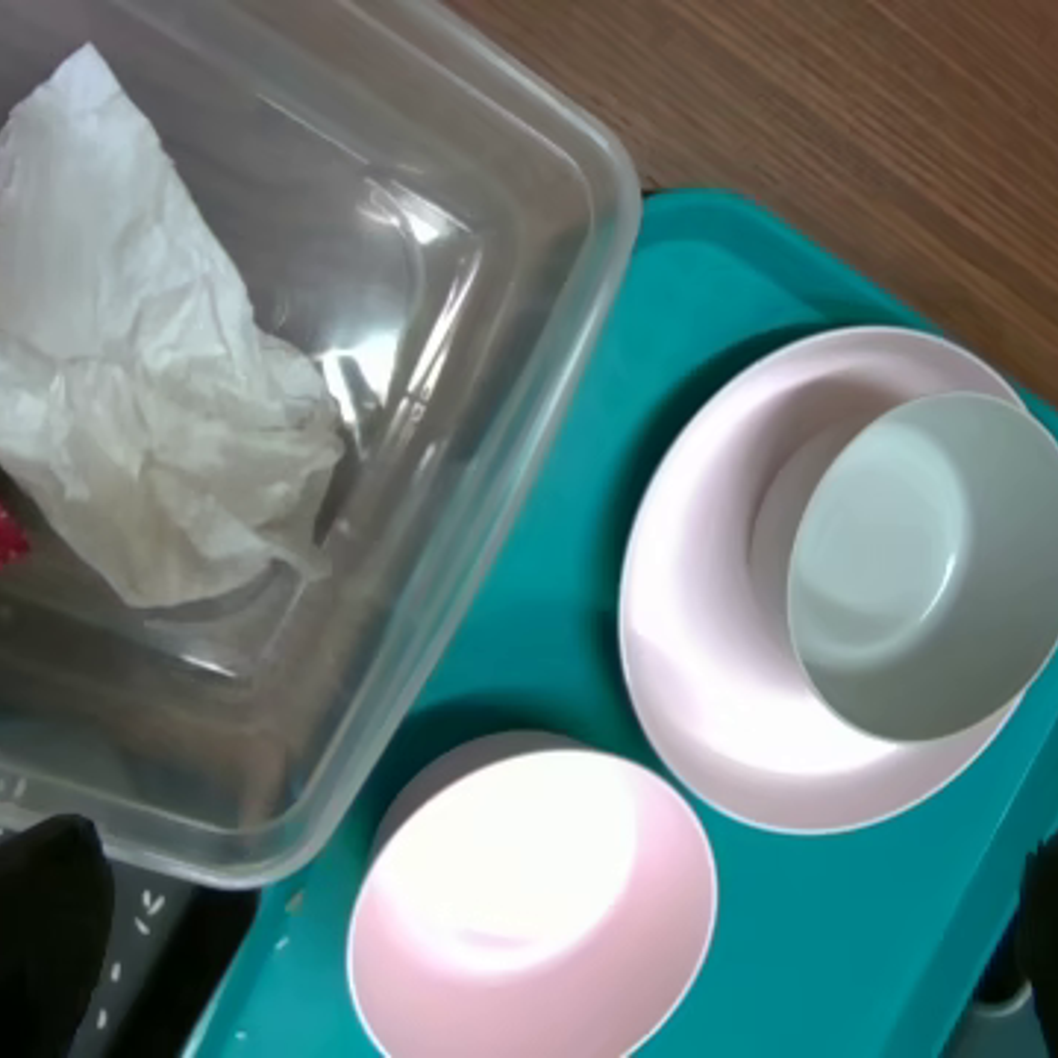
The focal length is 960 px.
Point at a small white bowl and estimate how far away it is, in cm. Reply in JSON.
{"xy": [936, 559], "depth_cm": 37.1}
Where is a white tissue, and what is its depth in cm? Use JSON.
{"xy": [86, 357], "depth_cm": 24.1}
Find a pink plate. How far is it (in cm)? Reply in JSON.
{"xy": [753, 745], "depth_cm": 35.9}
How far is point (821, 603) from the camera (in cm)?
35.9
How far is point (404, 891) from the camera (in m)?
0.31
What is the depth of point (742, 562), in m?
0.34
